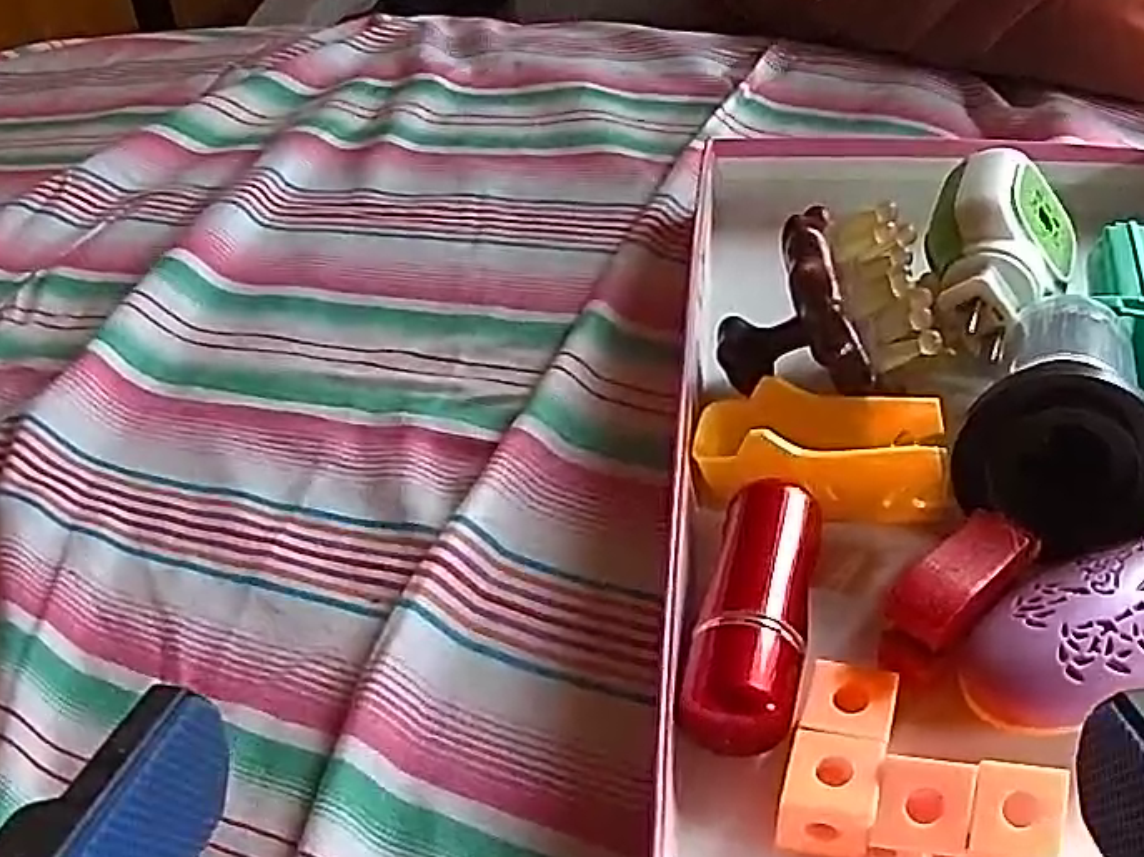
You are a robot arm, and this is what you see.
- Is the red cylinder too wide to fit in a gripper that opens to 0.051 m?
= no
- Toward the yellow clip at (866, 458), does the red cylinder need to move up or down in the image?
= up
